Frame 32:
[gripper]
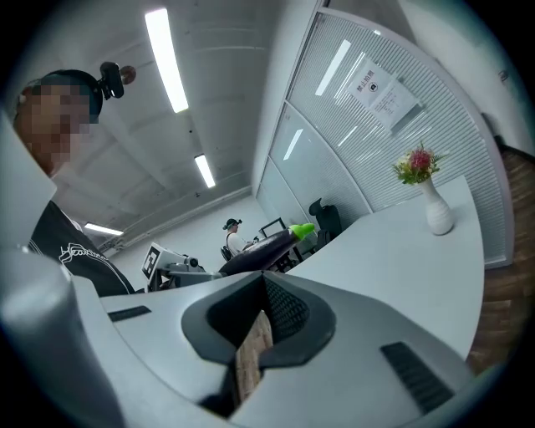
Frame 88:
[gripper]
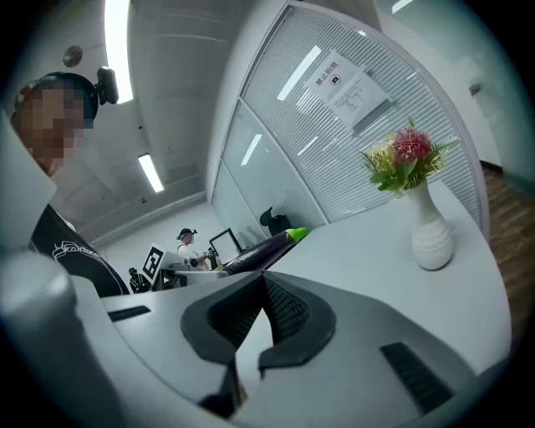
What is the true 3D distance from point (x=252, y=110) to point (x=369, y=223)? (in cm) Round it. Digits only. 151
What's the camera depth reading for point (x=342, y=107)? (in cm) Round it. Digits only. 60
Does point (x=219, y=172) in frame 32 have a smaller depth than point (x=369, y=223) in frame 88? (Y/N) N
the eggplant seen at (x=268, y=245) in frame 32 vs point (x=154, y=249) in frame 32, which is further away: point (x=154, y=249) in frame 32
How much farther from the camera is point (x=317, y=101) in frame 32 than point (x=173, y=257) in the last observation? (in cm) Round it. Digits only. 82
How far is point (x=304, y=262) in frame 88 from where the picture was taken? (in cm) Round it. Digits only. 69
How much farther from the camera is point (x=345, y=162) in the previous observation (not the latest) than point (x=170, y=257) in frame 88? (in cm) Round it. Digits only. 93
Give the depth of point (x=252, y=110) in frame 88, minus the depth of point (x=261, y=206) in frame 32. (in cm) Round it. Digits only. -361
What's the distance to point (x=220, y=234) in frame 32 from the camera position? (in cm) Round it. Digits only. 442
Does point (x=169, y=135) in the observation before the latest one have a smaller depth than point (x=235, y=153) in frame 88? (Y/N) N
